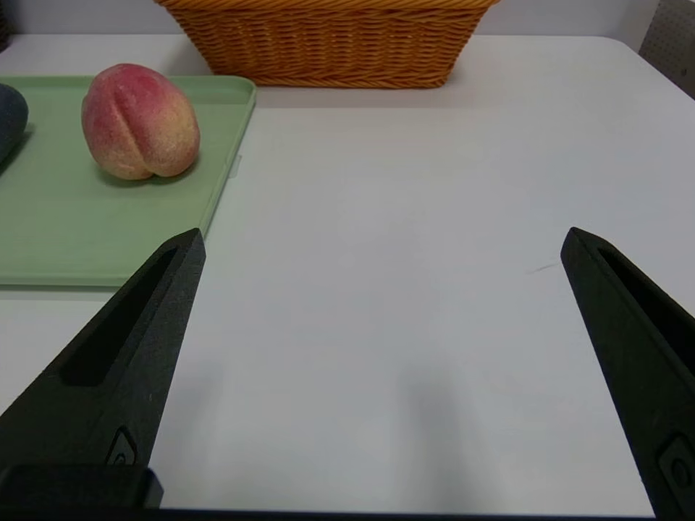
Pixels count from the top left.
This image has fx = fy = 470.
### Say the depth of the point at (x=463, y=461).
Close to 18.7 centimeters.

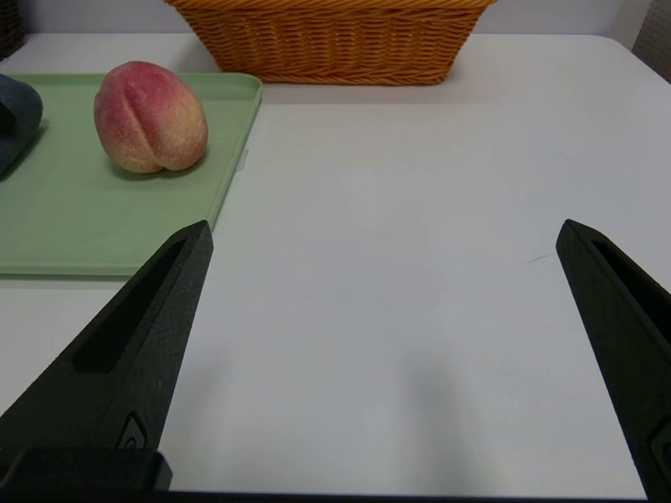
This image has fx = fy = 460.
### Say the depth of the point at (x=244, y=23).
Close to 40.3 centimeters.

